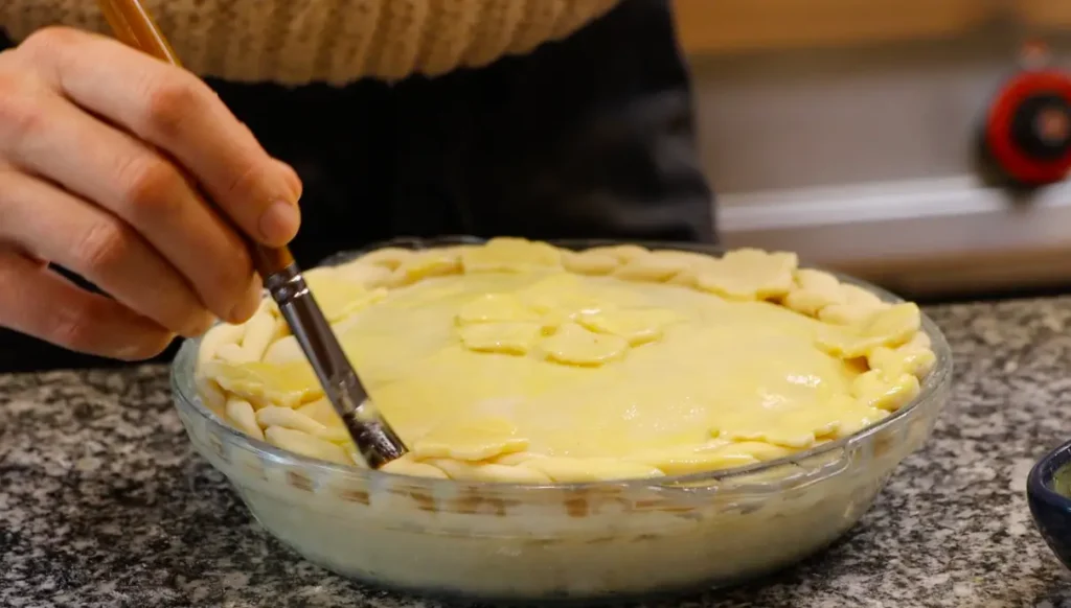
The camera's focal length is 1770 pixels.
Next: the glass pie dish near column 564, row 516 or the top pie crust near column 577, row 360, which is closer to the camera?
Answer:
glass pie dish
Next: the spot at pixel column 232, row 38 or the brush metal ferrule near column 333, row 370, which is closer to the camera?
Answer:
brush metal ferrule near column 333, row 370
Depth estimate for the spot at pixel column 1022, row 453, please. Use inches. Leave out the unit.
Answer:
25.2
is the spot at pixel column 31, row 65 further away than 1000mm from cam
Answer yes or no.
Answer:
No.
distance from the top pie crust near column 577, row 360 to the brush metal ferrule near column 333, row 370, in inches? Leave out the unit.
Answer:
3.6
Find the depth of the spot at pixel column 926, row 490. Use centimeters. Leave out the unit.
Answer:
60.9
